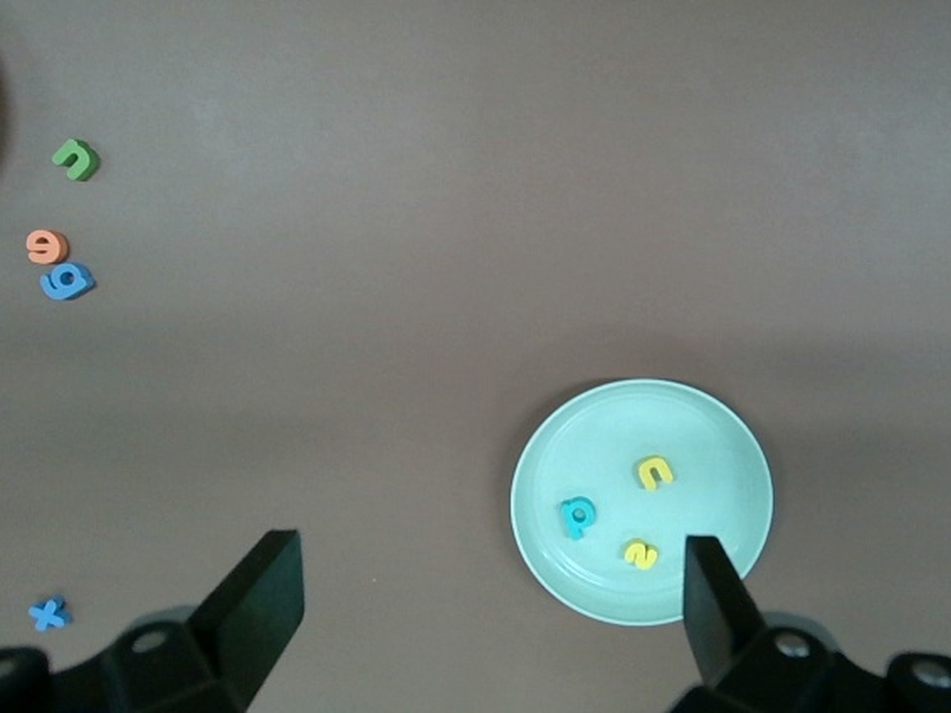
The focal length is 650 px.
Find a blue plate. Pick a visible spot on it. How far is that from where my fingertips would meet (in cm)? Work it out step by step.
Where the fingertips would meet: at (498, 549), depth ≈ 16.4 cm
Blue plate: at (583, 459), depth ≈ 50.5 cm
Forward = object depth − fingertip depth = 50.5 − 16.4 = 34.1 cm
Right of the fingertips ≈ 4.3 cm
Down from the fingertips ≈ 5.5 cm
Straight-line distance = √(forward² + right² + down²) = √(34.1² + 4.3² + 5.5²) = 34.8 cm
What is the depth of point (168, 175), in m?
0.484
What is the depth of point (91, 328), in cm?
50.3
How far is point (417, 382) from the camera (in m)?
0.505
